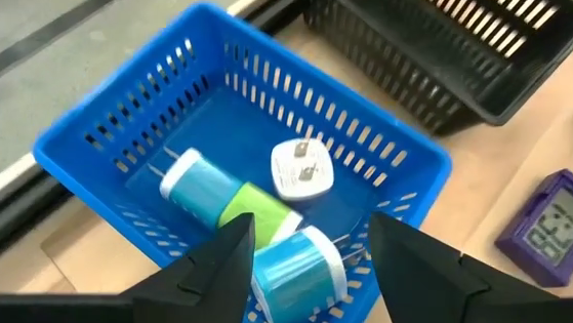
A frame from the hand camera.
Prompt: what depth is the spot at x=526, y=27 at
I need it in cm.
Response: Approximately 21.7cm

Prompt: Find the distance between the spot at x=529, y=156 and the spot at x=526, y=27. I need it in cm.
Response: Approximately 8.4cm

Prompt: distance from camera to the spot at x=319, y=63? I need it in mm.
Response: Approximately 231mm

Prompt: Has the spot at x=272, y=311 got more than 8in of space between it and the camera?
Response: No

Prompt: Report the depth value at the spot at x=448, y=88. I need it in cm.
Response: Approximately 16.5cm

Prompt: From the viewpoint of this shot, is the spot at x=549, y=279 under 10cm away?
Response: No

